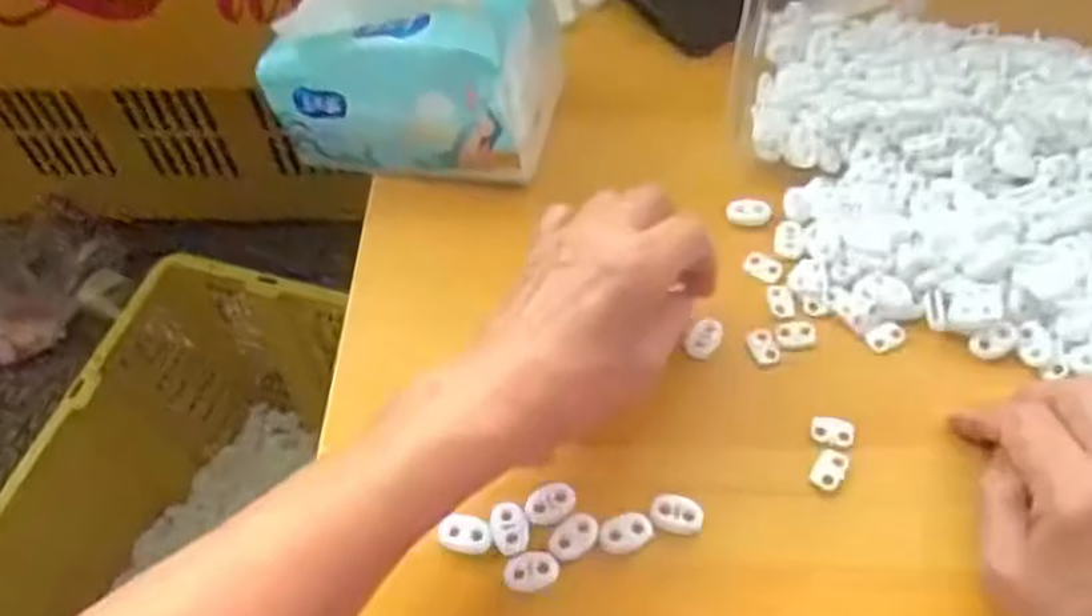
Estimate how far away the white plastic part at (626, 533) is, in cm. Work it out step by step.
Endpoints: (599, 533), (654, 533)
Actual size ≈ 2.3 cm
Size in pixels = 654 - 599 = 55 px
Focal length ≈ 900 px
Depth = focal length · actual size / size in pixels = 900 · 2.3 / 55 = 37.6 cm
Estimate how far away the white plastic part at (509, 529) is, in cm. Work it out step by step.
Endpoints: (509, 502), (509, 556)
Actual size ≈ 2.3 cm
Size in pixels = 556 - 502 = 54 px
Depth = focal length · actual size / size in pixels = 900 · 2.3 / 54 = 38.3 cm
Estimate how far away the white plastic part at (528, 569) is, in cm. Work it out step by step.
Endpoints: (503, 571), (560, 571)
Actual size ≈ 2.3 cm
Size in pixels = 560 - 503 = 57 px
Depth = focal length · actual size / size in pixels = 900 · 2.3 / 57 = 36.3 cm
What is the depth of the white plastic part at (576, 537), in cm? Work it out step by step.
Endpoints: (551, 554), (596, 519)
Actual size ≈ 2.4 cm
Size in pixels = √((596 - 551)² + (554 - 519)²) = 57 px
Depth = focal length · actual size / size in pixels = 900 · 2.4 / 57 = 37.9 cm
